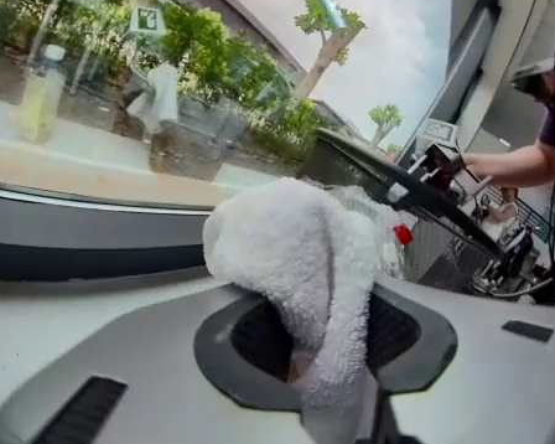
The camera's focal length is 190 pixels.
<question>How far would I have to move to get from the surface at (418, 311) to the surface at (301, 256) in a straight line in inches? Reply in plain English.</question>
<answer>Straight-line distance, the surface at (418, 311) to the surface at (301, 256): 2.2 inches.</answer>
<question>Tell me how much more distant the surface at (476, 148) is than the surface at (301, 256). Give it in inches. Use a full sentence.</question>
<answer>The difference in camera distance, the surface at (476, 148) minus the surface at (301, 256), is 40.1 inches.</answer>
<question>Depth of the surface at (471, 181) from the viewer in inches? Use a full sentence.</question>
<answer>From the lens, the surface at (471, 181) is about 7.3 inches away.</answer>
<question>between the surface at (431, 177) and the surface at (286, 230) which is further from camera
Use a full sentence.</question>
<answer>Given the surface at (431, 177) and the surface at (286, 230), the farther one from the lens is the surface at (431, 177).</answer>
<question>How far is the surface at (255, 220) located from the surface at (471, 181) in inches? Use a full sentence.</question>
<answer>A string stretched from the surface at (255, 220) to the surface at (471, 181) would measure 12.6 inches.</answer>
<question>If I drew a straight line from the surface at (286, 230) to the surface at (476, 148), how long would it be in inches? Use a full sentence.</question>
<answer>A straight line from the surface at (286, 230) to the surface at (476, 148) would be 90.1 inches long.</answer>
